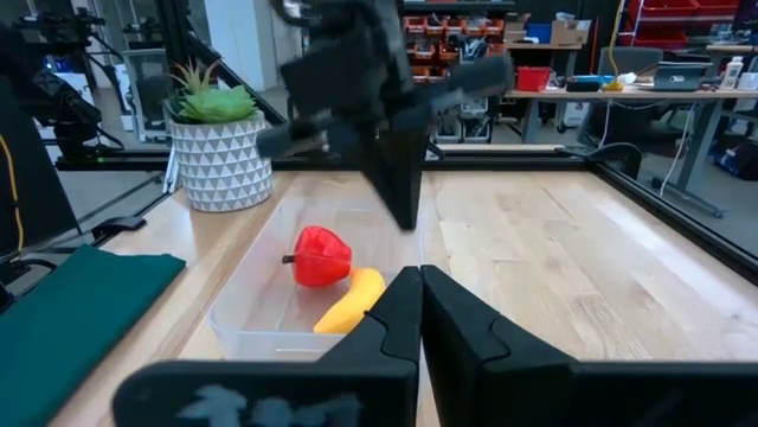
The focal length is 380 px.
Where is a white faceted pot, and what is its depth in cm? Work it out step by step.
Location: (227, 179)
Edges: (217, 124), (229, 210)
Size in the image = √((229 - 217)² + (210 - 124)²) = 87 px
Real size ≈ 12.3 cm
Distance = focal length · real size / size in the image = 380 · 12.3 / 87 = 53.7 cm
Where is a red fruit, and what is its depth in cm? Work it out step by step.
Location: (320, 260)
Edges: (303, 285), (336, 236)
Size in the image = √((336 - 303)² + (285 - 236)²) = 59 px
Real size ≈ 5.7 cm
Distance = focal length · real size / size in the image = 380 · 5.7 / 59 = 36.7 cm
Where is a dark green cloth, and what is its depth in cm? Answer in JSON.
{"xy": [64, 325], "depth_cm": 32.3}
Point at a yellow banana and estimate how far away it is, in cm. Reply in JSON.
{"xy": [344, 316], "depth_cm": 31.0}
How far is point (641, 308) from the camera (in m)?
0.36
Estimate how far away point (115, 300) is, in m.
0.35
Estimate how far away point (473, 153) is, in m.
0.75
